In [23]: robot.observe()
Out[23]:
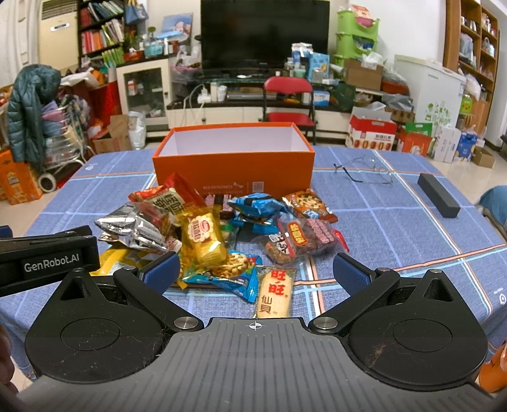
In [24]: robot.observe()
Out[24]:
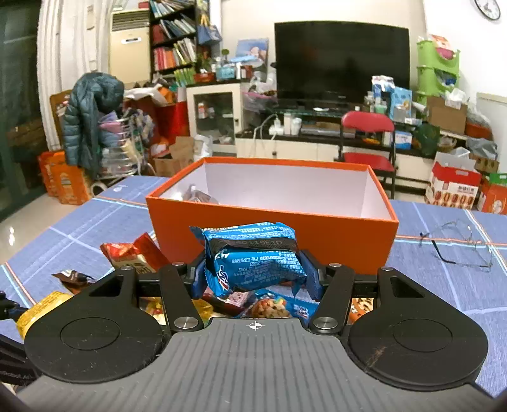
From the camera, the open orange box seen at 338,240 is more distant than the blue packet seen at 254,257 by 4.3 in.
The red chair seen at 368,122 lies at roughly 45.1 in from the camera.
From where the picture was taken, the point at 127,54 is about 70.3 in away.
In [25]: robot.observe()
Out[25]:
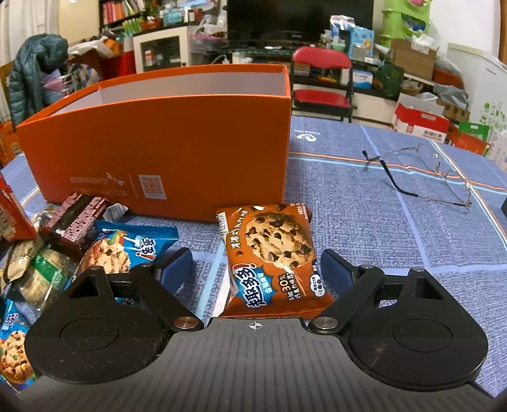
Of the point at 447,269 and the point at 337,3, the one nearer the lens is the point at 447,269.
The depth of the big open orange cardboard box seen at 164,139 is 5.6 in.
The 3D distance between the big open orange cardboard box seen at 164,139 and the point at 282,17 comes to 65.1 in.
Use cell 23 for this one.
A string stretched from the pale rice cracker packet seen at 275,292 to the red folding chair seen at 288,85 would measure 53.9 in.
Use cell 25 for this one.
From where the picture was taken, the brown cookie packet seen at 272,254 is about 5.5 in away.
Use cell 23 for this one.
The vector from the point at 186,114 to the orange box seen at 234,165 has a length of 55.6 in.
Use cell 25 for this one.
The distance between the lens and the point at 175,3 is 53.5 in.
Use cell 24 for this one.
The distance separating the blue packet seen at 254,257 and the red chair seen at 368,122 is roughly 50.0 in.
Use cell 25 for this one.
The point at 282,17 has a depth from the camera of 49.5 in.
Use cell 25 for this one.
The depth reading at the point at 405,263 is 6.2 in.
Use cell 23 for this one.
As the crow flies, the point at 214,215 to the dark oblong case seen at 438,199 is 19.8 in.
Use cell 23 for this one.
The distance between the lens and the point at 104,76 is 56.7 in.
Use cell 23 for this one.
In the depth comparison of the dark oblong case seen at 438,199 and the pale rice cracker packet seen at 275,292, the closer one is the pale rice cracker packet.
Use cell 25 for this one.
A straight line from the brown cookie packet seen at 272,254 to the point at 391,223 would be 4.9 in long.
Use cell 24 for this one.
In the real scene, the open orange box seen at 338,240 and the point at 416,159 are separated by 54.5 in, point to point.
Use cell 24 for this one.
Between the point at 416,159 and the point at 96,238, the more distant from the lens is the point at 416,159.
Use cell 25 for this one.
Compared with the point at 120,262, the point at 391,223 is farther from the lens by 2.5 in.
